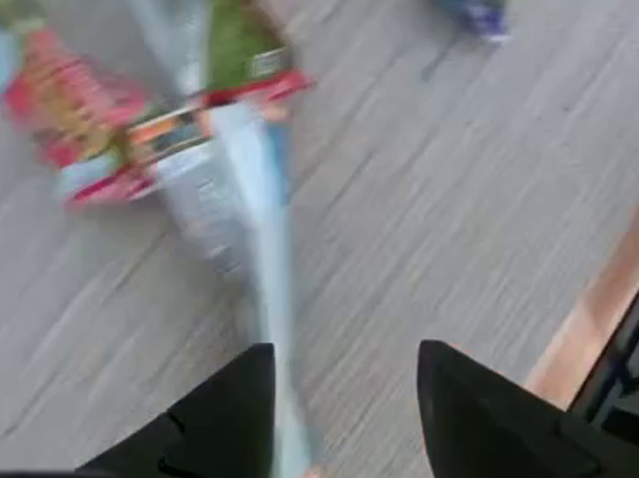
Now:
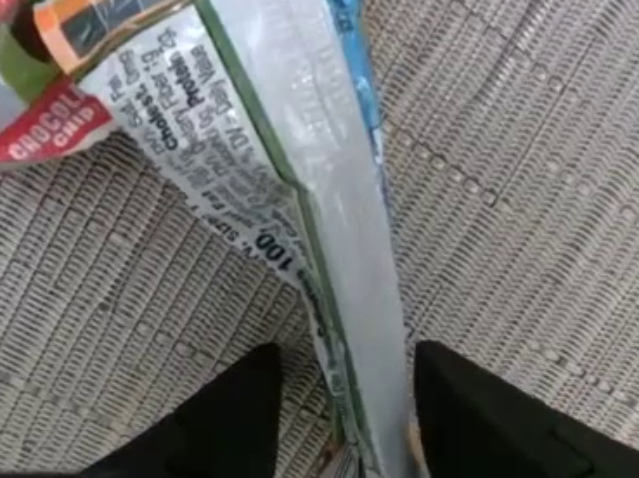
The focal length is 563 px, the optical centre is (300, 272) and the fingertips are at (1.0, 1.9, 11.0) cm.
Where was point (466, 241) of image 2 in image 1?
[339, 259]
